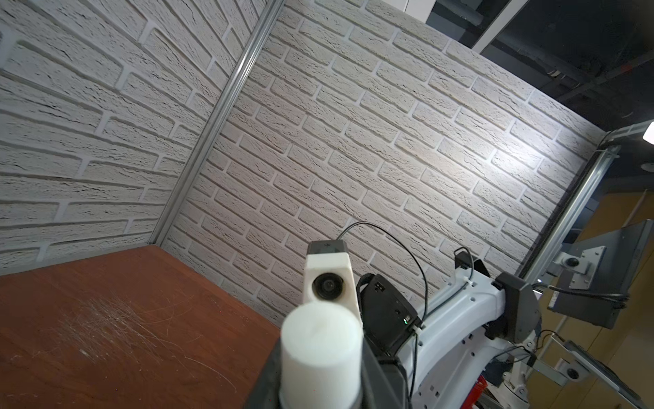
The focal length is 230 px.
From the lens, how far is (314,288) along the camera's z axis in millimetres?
157

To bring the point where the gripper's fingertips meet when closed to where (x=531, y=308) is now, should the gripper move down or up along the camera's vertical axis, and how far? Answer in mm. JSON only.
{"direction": "down", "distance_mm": 77}

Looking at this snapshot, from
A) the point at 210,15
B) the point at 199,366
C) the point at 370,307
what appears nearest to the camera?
the point at 370,307

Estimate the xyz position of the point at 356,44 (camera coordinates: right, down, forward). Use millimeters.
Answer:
(106, -473, 690)

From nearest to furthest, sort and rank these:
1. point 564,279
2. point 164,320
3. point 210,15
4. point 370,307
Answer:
point 370,307, point 164,320, point 210,15, point 564,279

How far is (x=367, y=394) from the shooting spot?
0.07m

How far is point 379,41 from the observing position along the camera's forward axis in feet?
2.24

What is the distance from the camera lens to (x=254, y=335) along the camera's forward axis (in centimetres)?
59.8

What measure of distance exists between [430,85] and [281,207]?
561mm

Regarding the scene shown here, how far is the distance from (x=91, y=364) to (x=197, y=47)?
2.057 ft

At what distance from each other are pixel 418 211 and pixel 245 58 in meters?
0.69

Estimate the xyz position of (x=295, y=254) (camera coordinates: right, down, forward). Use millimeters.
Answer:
(-82, 124, 733)

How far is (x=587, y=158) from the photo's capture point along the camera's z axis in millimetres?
660

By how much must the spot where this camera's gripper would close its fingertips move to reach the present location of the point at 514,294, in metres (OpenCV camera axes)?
(0.263, 0.051, 0.217)

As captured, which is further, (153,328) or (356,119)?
(356,119)

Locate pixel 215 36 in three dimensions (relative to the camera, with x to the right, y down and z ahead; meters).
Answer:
(-0.268, -0.420, 0.582)

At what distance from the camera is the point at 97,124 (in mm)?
448

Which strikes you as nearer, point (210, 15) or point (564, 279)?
point (210, 15)

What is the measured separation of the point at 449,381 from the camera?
1.203 ft

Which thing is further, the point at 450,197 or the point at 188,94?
the point at 450,197

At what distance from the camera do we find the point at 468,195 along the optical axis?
683 mm

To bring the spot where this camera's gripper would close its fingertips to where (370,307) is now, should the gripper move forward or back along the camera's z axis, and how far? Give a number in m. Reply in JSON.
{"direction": "forward", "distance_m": 0.153}

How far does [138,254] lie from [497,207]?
1030 mm

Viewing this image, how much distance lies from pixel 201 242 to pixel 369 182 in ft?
1.87

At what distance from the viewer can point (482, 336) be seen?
0.35m

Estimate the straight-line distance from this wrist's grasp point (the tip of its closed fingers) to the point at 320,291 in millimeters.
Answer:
61

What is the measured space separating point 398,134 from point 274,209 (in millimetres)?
436
